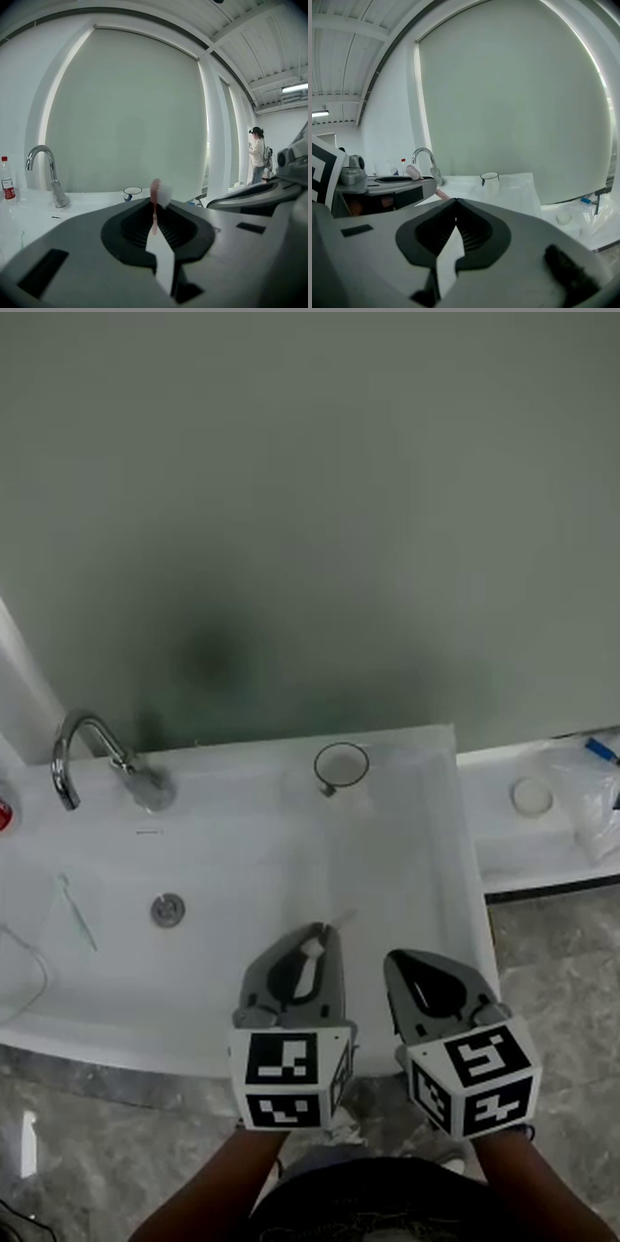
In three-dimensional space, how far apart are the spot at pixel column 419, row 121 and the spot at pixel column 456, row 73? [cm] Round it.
53

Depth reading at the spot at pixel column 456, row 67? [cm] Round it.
62

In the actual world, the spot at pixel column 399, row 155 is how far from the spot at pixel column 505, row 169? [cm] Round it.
101

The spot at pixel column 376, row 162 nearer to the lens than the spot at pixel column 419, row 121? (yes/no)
No

